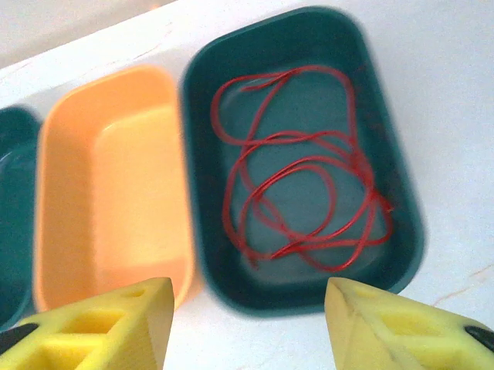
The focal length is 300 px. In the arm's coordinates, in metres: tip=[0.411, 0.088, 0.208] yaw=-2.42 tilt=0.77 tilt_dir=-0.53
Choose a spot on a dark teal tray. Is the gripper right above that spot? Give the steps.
Dark teal tray: pixel (304, 36)
Where the gripper would land: (308, 275)
Error right in the image ≈ 0.009 m
Error up in the image ≈ 0.215 m
Image right, in the arm's axes = (cos(yaw), sin(yaw)) = (cos(-2.42), sin(-2.42)) = (-0.751, -0.661)
Image up, in the arm's axes = (-sin(yaw), cos(yaw)) = (0.661, -0.751)
Move = error right · image right + error up · image up = 0.009 · (-0.751, -0.661) + 0.215 · (0.661, -0.751) = (0.135, -0.167) m
Target = tip + move = (0.411, 0.088) + (0.135, -0.167) = (0.546, -0.079) m
Distance to move = √(0.135² + (-0.167)²) = 0.215 m
Lined up (within 0.02 m)? 0.215 ≥ 0.02, so no
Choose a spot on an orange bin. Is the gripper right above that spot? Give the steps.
Orange bin: pixel (113, 223)
Where the gripper would land: (308, 275)
Error right in the image ≈ -0.214 m
Error up in the image ≈ 0.051 m
Image right, in the arm's axes = (cos(yaw), sin(yaw)) = (cos(-2.42), sin(-2.42)) = (-0.751, -0.661)
Image up, in the arm's axes = (-sin(yaw), cos(yaw)) = (0.661, -0.751)
Move = error right · image right + error up · image up = -0.214 · (-0.751, -0.661) + 0.051 · (0.661, -0.751) = (0.194, 0.103) m
Target = tip + move = (0.411, 0.088) + (0.194, 0.103) = (0.605, 0.191) m
Distance to move = √(0.194² + 0.103²) = 0.220 m
Lined up (within 0.02 m)? 0.220 ≥ 0.02, so no
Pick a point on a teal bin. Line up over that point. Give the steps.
Teal bin: pixel (19, 126)
Where the gripper would land: (308, 275)
Error right in the image ≈ -0.344 m
Error up in the image ≈ 0.171 m
Image right, in the arm's axes = (cos(yaw), sin(yaw)) = (cos(-2.42), sin(-2.42)) = (-0.751, -0.661)
Image up, in the arm's axes = (-sin(yaw), cos(yaw)) = (0.661, -0.751)
Move = error right · image right + error up · image up = -0.344 · (-0.751, -0.661) + 0.171 · (0.661, -0.751) = (0.371, 0.099) m
Target = tip + move = (0.411, 0.088) + (0.371, 0.099) = (0.782, 0.187) m
Distance to move = √(0.371² + 0.099²) = 0.384 m
Lined up to begin with (within 0.02 m)? 0.384 ≥ 0.02, so no
